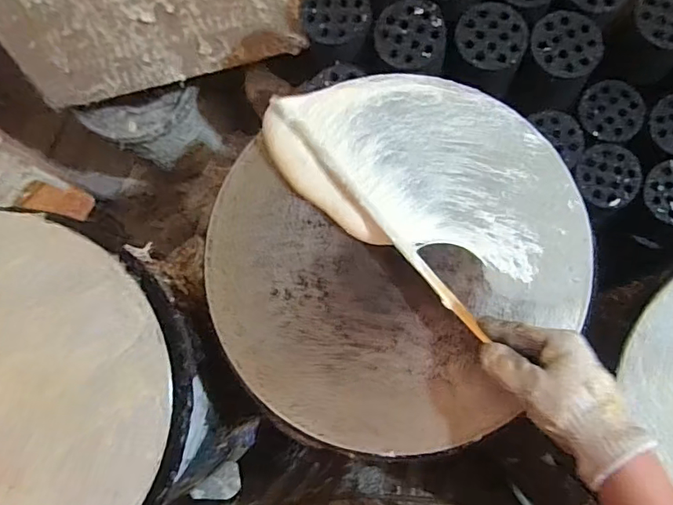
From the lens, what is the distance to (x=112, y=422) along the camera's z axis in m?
0.512

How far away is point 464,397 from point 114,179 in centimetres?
138.6

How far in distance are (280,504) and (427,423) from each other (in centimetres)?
37.6

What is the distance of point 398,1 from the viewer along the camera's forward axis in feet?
2.425

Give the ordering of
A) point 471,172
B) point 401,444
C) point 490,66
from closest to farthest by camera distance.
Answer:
point 401,444, point 471,172, point 490,66

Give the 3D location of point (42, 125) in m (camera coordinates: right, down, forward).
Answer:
(-0.803, -0.343, 1.586)

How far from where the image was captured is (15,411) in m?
0.522

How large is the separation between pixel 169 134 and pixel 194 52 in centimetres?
22.2

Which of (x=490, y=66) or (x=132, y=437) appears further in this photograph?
(x=490, y=66)

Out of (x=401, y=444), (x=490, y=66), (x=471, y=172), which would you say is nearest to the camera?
(x=401, y=444)

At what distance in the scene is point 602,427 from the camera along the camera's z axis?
13.08 inches

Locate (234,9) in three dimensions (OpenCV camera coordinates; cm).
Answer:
(-16.8, -42.0, 96.1)

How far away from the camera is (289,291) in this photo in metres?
0.508

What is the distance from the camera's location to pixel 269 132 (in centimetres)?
53.3

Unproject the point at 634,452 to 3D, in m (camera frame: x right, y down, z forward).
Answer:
(0.209, 0.141, 0.315)

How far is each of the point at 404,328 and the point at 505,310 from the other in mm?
101

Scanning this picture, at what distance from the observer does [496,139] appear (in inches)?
20.25

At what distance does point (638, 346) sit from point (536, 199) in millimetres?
177

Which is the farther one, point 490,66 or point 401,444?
point 490,66

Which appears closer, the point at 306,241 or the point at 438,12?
the point at 306,241

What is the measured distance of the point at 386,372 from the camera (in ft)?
1.562

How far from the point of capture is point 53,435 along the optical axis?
0.514 metres

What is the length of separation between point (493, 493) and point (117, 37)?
3.433ft
